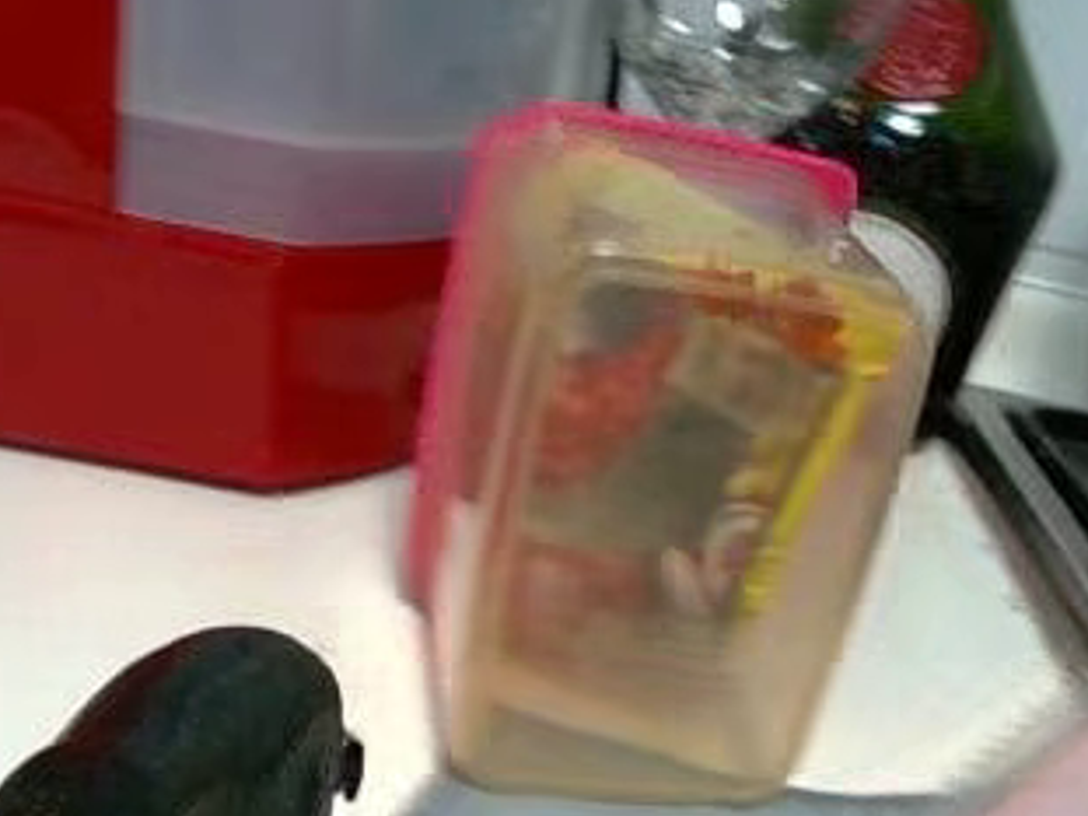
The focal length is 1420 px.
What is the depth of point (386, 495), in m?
0.300
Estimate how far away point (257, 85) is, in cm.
25.6
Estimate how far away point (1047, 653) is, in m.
0.302
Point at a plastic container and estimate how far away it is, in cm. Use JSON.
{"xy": [680, 369], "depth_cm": 19.1}
